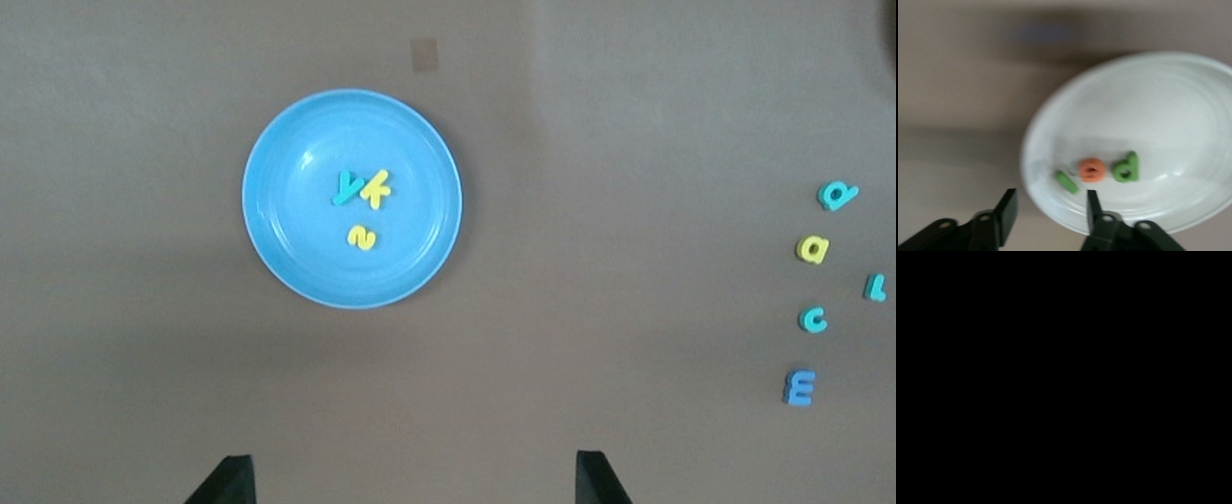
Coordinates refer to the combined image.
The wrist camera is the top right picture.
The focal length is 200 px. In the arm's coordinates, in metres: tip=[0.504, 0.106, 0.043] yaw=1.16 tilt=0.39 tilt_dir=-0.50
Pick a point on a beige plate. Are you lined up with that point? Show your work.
Beige plate: pixel (1169, 104)
Going straight down, the gripper lands at: (1055, 169)
Offset right in the image ≈ 0.095 m
Offset up in the image ≈ 0.068 m
Image right, in the arm's axes = (cos(yaw), sin(yaw)) = (cos(1.16), sin(1.16)) = (0.399, 0.917)
Image up, in the arm's axes = (-sin(yaw), cos(yaw)) = (-0.917, 0.399)
Move = offset right × image right + offset up × image up = 0.095 × (0.399, 0.917) + 0.068 × (-0.917, 0.399) = (-0.024, 0.114) m
Goal = tip + move = (0.504, 0.106) + (-0.024, 0.114) = (0.480, 0.220) m
Length of the move = √((-0.024)² + 0.114²) = 0.116 m
Lined up (within 0.02 m)? 0.116 ≥ 0.02, so no
